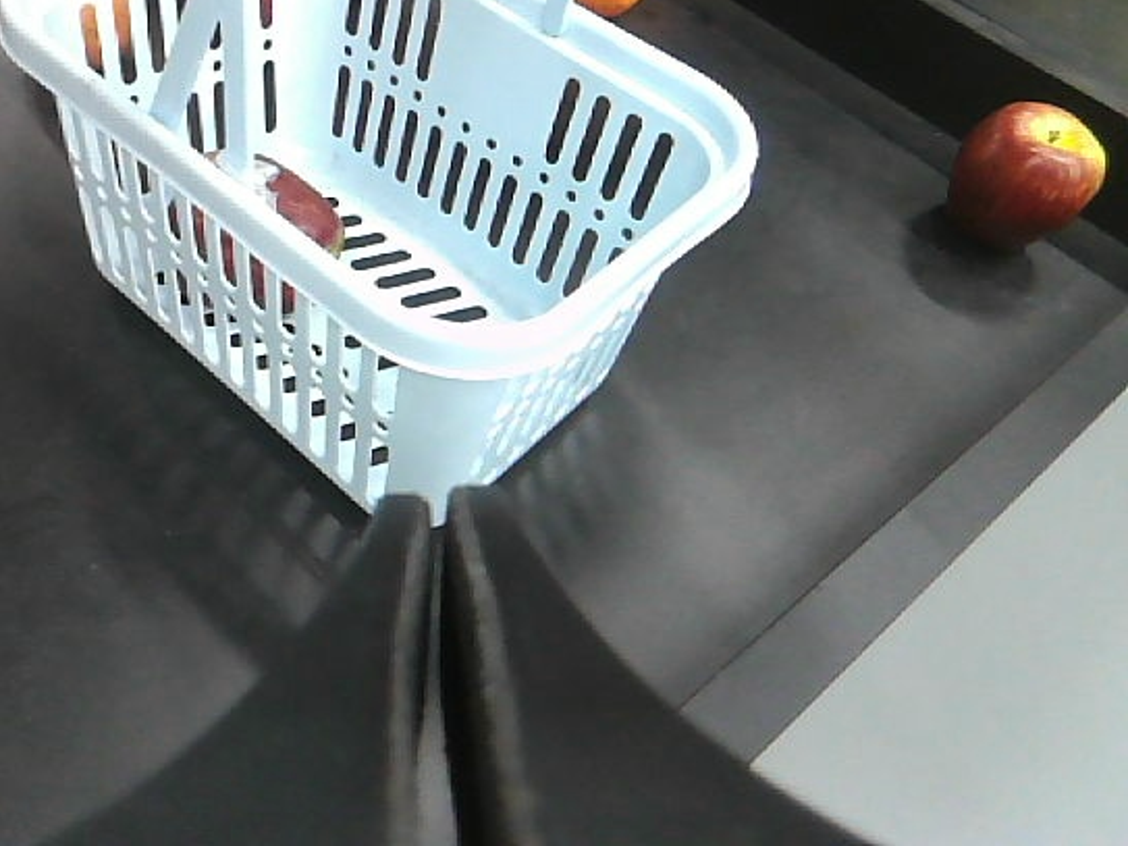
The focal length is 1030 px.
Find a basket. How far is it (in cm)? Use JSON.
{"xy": [516, 206], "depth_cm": 50.1}
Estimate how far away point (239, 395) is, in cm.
44.8
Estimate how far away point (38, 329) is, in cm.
47.5
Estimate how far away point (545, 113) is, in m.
0.47
